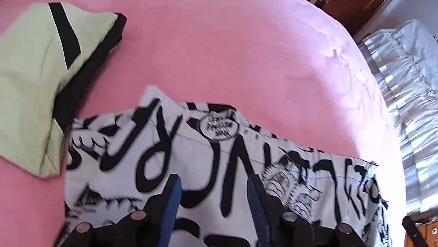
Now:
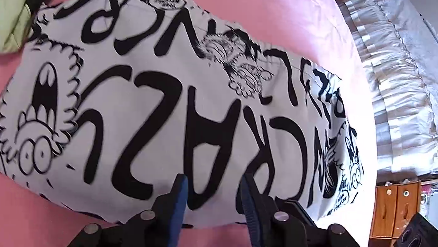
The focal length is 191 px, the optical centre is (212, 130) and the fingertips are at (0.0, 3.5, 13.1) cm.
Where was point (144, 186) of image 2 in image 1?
out of view
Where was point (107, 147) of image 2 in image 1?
out of view
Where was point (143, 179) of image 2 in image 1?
out of view
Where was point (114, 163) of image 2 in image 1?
out of view
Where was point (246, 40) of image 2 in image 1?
[299, 162]
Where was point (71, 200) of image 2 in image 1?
out of view
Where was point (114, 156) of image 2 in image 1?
out of view
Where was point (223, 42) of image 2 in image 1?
[280, 176]
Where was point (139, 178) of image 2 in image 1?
out of view
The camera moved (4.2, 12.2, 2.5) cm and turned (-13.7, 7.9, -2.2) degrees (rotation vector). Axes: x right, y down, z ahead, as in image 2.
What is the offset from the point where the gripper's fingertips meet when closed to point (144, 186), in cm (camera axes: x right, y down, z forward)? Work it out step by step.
Same point in image 1: out of view, so can't triangulate
Depth by eye ≈ 17.0 cm
Right of the camera ≈ -6.5 cm
Down from the camera ≈ 5.3 cm
From the fingertips = (right, down, depth) - fingertips = (-6.5, 5.3, 17.0) - (0.0, 3.5, 13.1) = (-6.5, 1.8, 3.9) cm
Between the fingers? no
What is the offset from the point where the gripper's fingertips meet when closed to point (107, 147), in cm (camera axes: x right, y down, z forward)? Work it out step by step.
Same point in image 1: out of view, so can't triangulate
Depth by eye ≈ 15.9 cm
Right of the camera ≈ -9.8 cm
Down from the camera ≈ 1.5 cm
From the fingertips = (right, down, depth) - fingertips = (-9.8, 1.5, 15.9) - (0.0, 3.5, 13.1) = (-9.8, -2.0, 2.8) cm
Between the fingers? no
